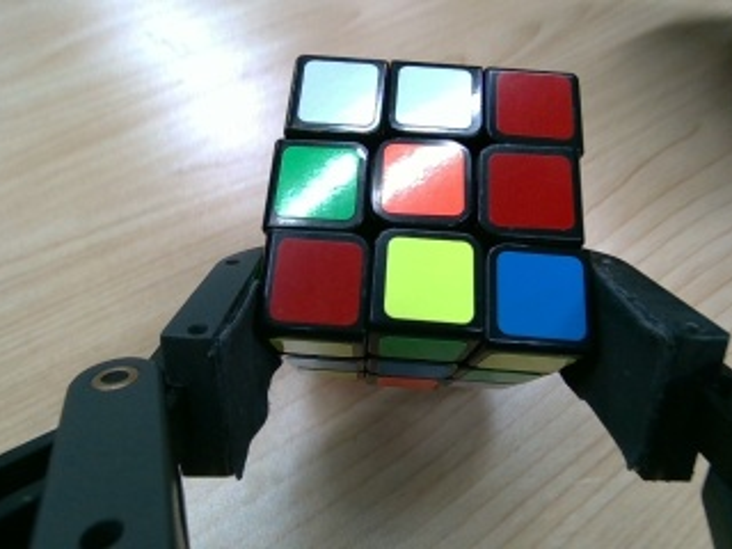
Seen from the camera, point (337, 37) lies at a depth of 0.25 meters.
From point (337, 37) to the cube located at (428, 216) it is 0.20 meters.
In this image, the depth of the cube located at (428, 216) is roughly 0.08 meters.
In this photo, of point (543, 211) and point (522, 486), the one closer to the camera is point (543, 211).
